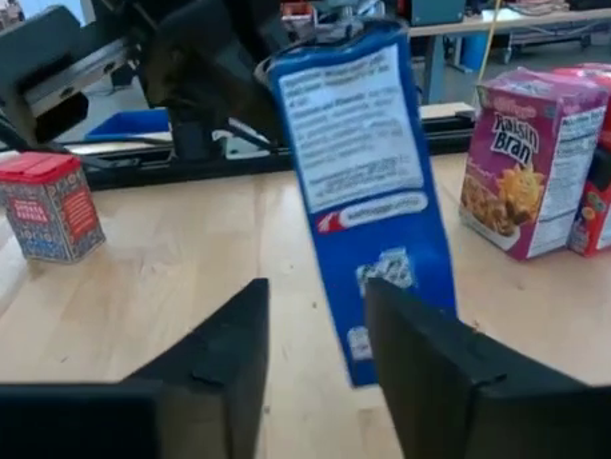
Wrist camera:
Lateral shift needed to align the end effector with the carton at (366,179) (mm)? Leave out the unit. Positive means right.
16
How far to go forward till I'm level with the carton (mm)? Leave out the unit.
27
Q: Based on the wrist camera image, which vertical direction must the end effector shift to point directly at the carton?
up
